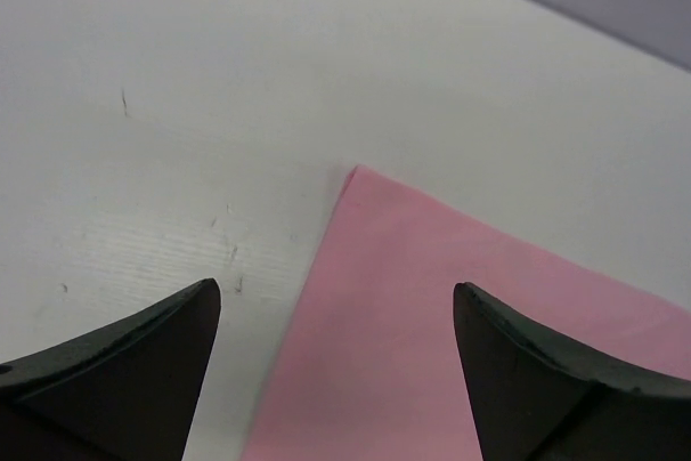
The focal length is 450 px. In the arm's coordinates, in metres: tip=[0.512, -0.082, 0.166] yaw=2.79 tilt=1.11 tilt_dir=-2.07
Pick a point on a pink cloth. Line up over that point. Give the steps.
Pink cloth: pixel (363, 423)
Going straight down, the gripper lands at: (284, 307)
Offset right in the picture ≈ 0.053 m
Offset up in the picture ≈ -0.072 m
Picture right, in the arm's axes = (cos(yaw), sin(yaw)) = (cos(2.79), sin(2.79)) = (-0.939, 0.344)
Picture up, in the arm's axes = (-sin(yaw), cos(yaw)) = (-0.344, -0.939)
Move = offset right * picture right + offset up * picture up = 0.053 * (-0.939, 0.344) + (-0.072) * (-0.344, -0.939) = (-0.025, 0.086) m
Goal = tip + move = (0.512, -0.082) + (-0.025, 0.086) = (0.487, 0.004) m
Length of the move = sqrt((-0.025)^2 + 0.086^2) = 0.090 m
Already lined up (within 0.02 m)? 0.090 >= 0.02, so no
